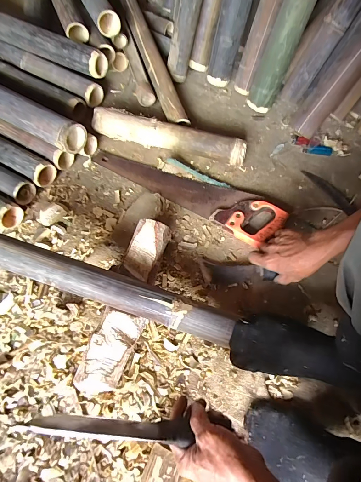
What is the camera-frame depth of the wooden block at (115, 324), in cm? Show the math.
Edge pixels: (162, 223), (91, 396)
True size across the line of sight: about 36.6 cm
Apparent size = sqrt((162 - 91)^2 + (396 - 223)^2) = 187 px
Focal length: about 290 px
Distance from the camera = focal length * true size / apparent size = 290 * 36.6 / 187 = 56.8 cm
